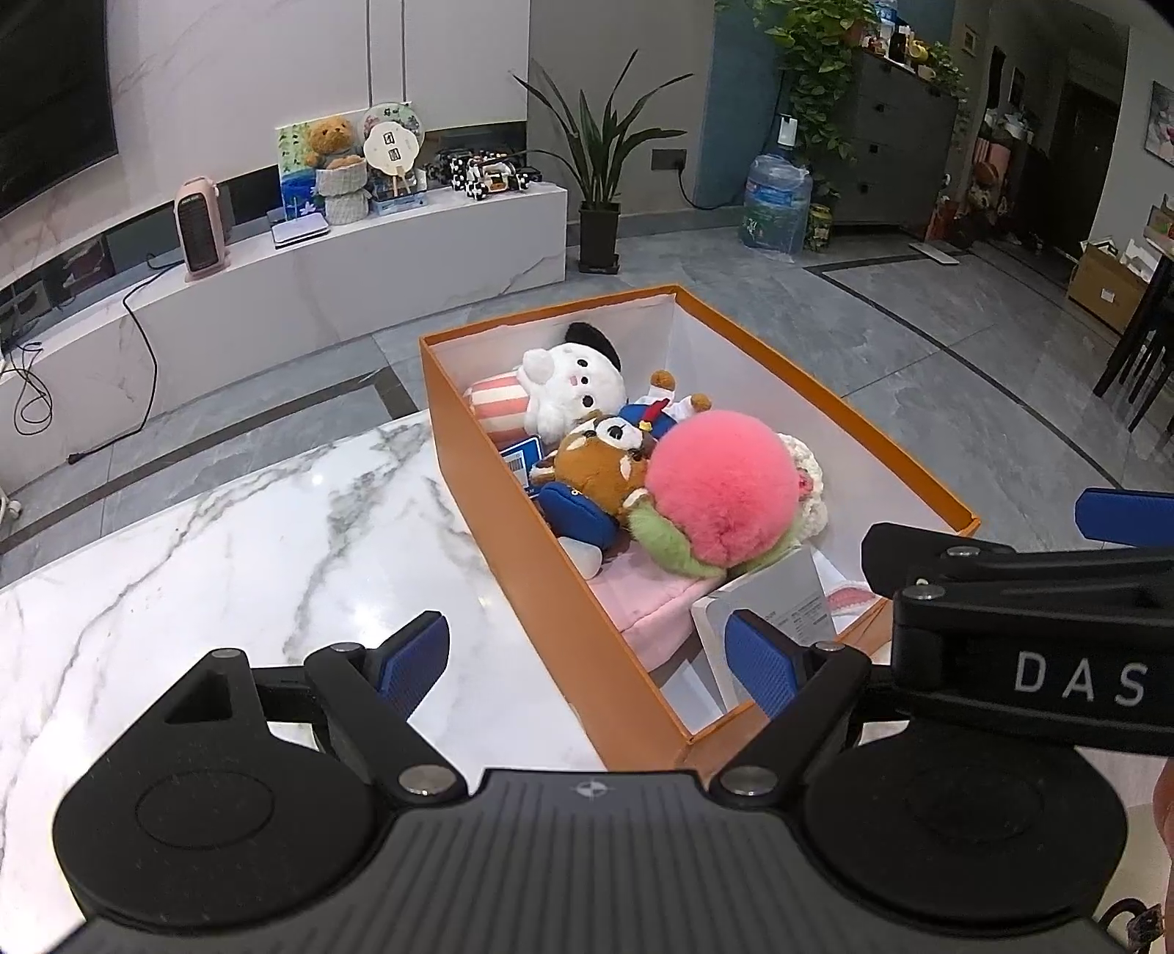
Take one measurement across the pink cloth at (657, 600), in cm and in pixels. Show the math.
Real span ≈ 5.9 cm
Opposite edges: (615, 558), (690, 633)
Apparent span = √((690 - 615)² + (633 - 558)²) = 106 px
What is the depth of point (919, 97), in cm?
175.8
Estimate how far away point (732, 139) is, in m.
1.863
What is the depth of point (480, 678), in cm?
29.9
